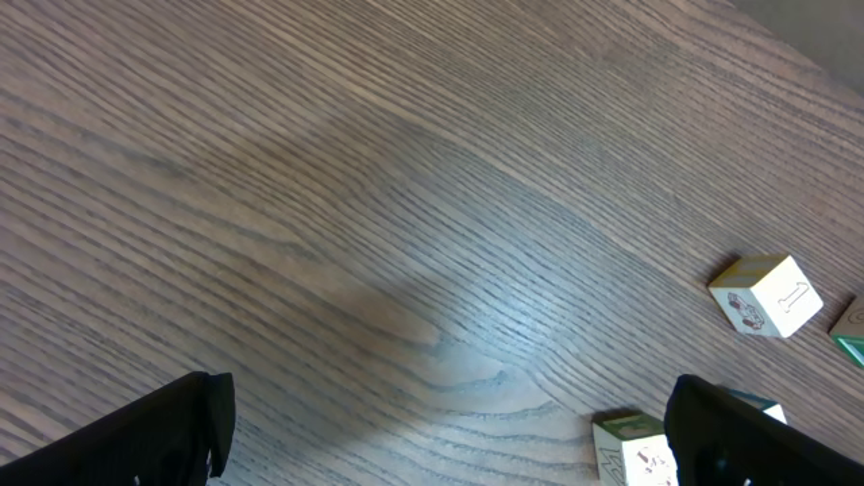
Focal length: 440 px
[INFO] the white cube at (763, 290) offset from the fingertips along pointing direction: 11.0 cm.
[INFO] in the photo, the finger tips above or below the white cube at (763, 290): Below.
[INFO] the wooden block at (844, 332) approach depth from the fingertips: 12.5 cm.
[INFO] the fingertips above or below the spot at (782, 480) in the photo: Above.
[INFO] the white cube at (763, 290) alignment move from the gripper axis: 16.1 cm to the right, then 4.2 cm down.
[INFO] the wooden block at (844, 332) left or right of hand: Right.
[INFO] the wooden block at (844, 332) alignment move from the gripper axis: 22.8 cm to the right, then 7.8 cm down.
